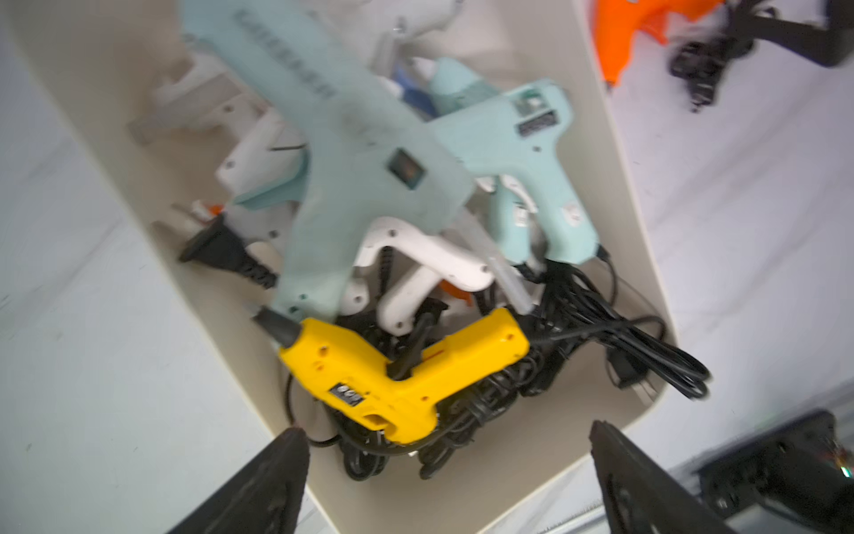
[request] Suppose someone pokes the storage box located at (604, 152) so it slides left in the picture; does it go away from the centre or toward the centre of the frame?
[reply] toward the centre
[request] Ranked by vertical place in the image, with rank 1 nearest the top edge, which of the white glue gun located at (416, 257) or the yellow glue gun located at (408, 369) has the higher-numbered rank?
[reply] the yellow glue gun
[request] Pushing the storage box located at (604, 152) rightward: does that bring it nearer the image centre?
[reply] no
